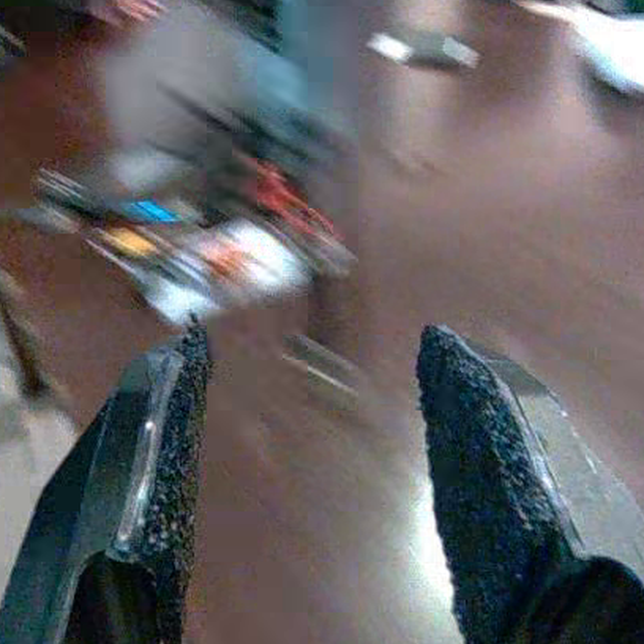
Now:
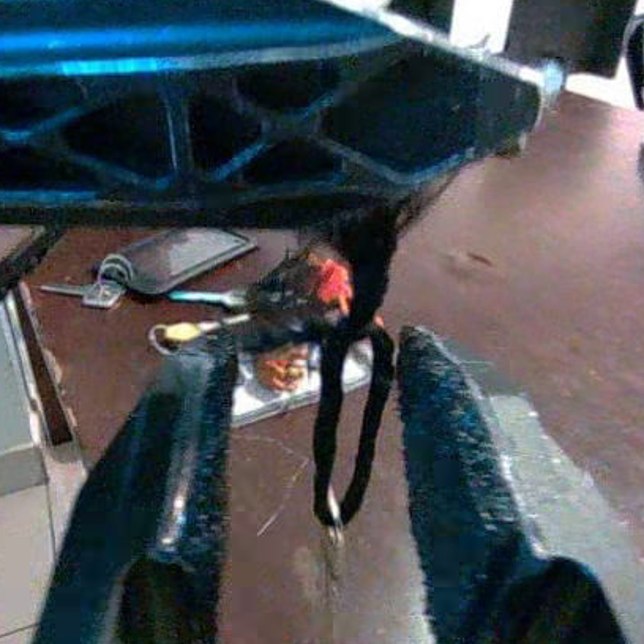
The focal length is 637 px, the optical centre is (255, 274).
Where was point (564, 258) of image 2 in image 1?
[503, 157]
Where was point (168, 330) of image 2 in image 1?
[119, 242]
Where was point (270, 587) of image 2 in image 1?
[223, 452]
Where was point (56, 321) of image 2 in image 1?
[8, 241]
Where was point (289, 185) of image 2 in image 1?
moved
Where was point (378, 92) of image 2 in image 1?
moved
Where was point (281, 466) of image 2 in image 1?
[232, 352]
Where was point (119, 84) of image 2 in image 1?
moved
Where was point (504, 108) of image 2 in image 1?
moved
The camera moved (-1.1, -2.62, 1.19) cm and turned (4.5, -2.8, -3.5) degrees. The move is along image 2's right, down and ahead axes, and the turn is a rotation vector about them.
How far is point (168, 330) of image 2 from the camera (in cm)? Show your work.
Same point in image 1: (119, 242)
Lens distortion: small
Without the rotation = (119, 242) rotated by (-4.5, 2.8, 3.5) degrees = (152, 285)
Shift in y = 285 - 330 = -45 px
Pixels from centre = 285 - 274 = 11 px
Depth = (focal length · move down - pixels from centre · move ahead) / shift = (637 · (-2.62) - 11 · 1.19) / (-45) = (-1668.94 - 13.09) / (-45) = -1682.03 / (-45) = 37.4 cm
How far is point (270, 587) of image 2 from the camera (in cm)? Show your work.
Same point in image 1: (223, 452)
Lens distortion: small
Without the rotation = (223, 452) rotated by (-4.5, 2.8, 3.5) degrees = (241, 505)
Shift in y = 505 - 587 = -82 px
Pixels from centre = 505 - 274 = 231 px
Depth = (focal length · move down - pixels from centre · move ahead) / shift = (637 · (-2.62) - 231 · 1.19) / (-82) = (-1668.94 - 274.89) / (-82) = -1943.83 / (-82) = 23.7 cm
